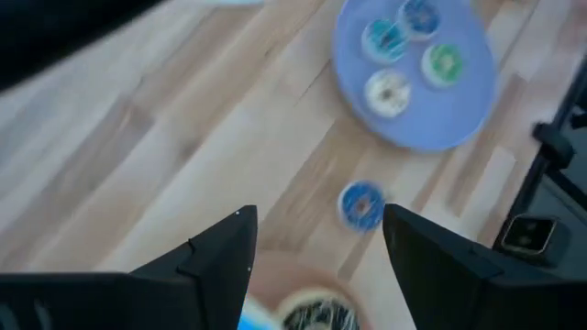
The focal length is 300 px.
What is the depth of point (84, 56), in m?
0.26
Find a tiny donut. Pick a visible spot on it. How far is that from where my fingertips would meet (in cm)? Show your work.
Where the fingertips would meet: at (323, 220), depth ≈ 11.0 cm
Tiny donut: at (361, 203), depth ≈ 28.5 cm
Ahead = object depth − fingertip depth = 28.5 − 11.0 = 17.5 cm
Right of the fingertips ≈ 5.3 cm
Down from the fingertips ≈ 1.5 cm
Total distance = √(ahead² + right² + down²) = √(17.5² + 5.3² + 1.5²) = 18.3 cm
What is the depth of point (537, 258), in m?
0.29
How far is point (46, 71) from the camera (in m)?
0.25
